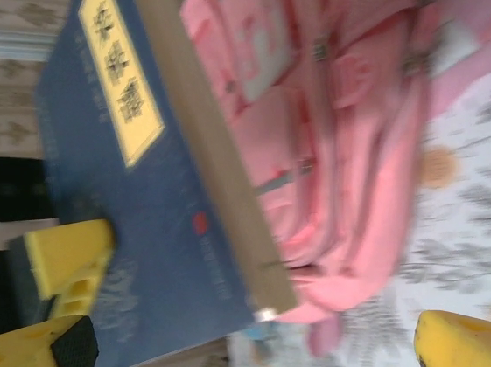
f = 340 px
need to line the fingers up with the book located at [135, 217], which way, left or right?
left
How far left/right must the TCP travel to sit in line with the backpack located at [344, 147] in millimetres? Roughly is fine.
right 69
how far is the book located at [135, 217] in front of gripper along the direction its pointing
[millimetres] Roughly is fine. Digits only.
60
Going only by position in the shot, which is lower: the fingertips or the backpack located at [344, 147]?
the fingertips
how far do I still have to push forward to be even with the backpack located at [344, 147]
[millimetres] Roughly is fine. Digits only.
174
